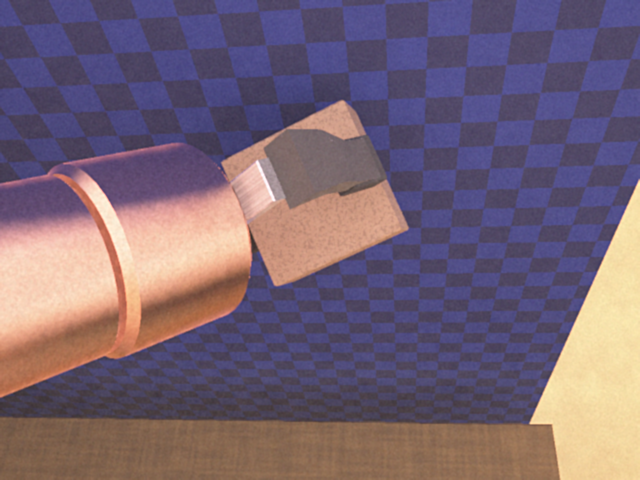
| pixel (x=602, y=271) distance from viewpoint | 129.1 cm |
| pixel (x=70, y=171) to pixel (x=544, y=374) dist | 48.2 cm |
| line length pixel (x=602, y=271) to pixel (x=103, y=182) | 124.6 cm |
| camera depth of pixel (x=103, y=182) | 21.4 cm |
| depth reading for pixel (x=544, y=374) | 58.5 cm |
